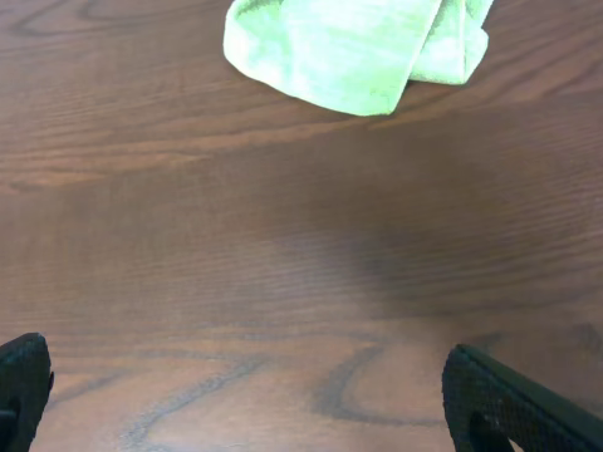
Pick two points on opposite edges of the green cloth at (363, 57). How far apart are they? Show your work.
Physical size ≈ 22.5 cm
Edge pixels: (226, 57), (481, 57)
Apparent size = 481 - 226 = 255 px
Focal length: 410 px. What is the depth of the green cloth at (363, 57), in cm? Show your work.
Depth = focal length × physical size / apparent size = 410 × 22.5 / 255 = 36.2 cm
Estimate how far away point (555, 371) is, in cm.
25.4
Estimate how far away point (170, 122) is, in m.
0.39
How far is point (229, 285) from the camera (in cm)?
31.8
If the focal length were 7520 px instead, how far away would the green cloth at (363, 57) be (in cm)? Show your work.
Depth = focal length × physical size / apparent size = 7520 × 22.5 / 255 = 663.5 cm
